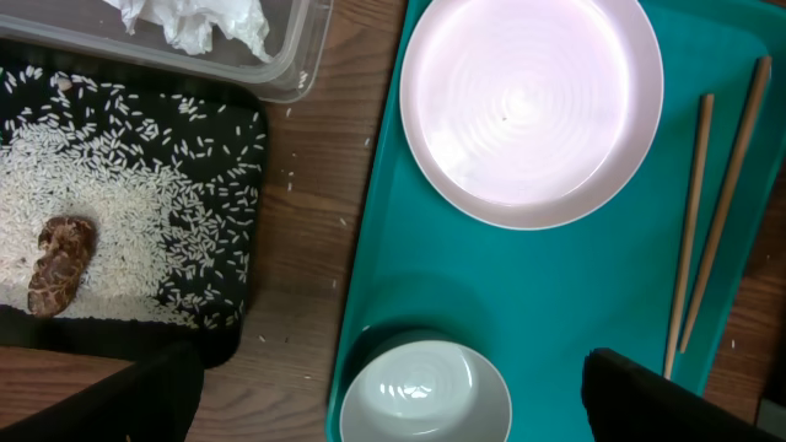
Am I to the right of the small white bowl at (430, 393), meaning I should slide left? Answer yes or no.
No.
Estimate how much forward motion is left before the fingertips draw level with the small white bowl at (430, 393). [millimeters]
157mm from the fingertips.
